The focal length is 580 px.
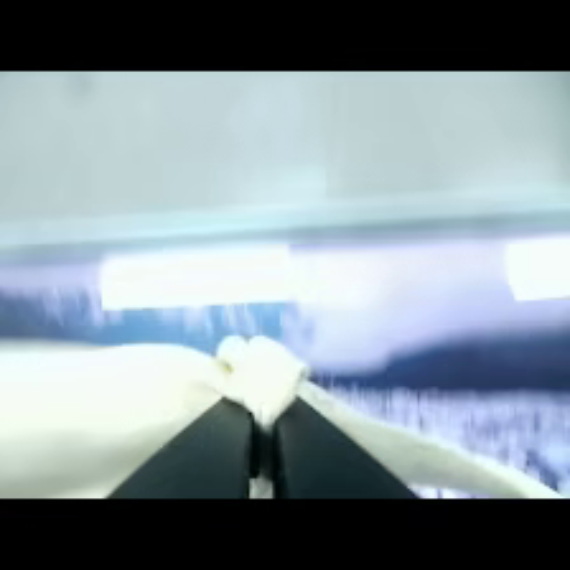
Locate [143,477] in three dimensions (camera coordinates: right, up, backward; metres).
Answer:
(-0.019, -0.029, -0.104)

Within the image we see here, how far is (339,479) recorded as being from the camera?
10.4cm

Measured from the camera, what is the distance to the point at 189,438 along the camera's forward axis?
0.399 ft

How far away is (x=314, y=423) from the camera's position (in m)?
0.131

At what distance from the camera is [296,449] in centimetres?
11.9

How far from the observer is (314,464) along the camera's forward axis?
0.364 ft

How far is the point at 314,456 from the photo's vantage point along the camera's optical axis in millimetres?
114

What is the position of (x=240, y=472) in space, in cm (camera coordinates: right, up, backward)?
(-0.1, -2.8, -10.6)

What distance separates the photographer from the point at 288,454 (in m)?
0.119

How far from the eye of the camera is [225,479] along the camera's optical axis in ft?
0.343

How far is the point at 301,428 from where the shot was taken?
12.9cm
